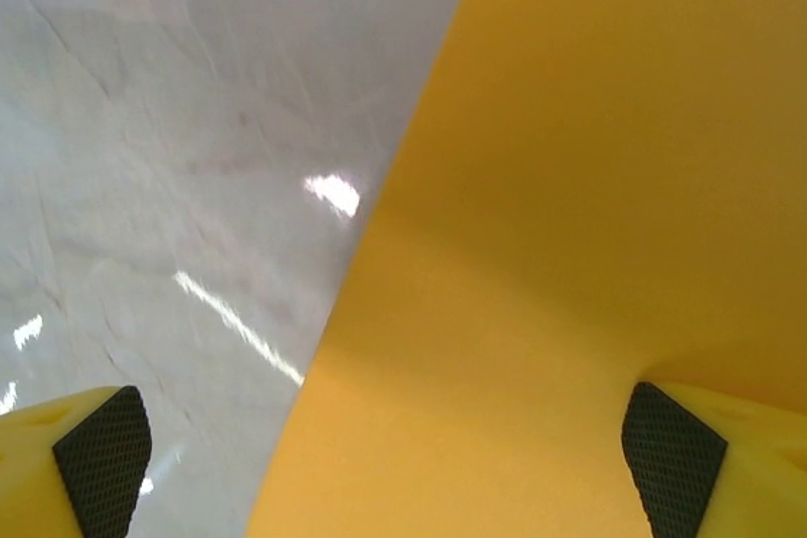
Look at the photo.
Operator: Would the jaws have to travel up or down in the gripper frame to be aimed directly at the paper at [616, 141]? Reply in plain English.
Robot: To aim directly at the paper at [616, 141], the end effector must shift, in its own frame, up.
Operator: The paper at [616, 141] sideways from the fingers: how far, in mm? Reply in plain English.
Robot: The off-center distance of the paper at [616, 141] from the gripper centerline is 34 millimeters right.
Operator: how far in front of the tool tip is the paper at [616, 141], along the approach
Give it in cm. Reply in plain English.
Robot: Only counting the approach direction, the paper at [616, 141] is forward of the fingertip plane by 1.1 centimeters.
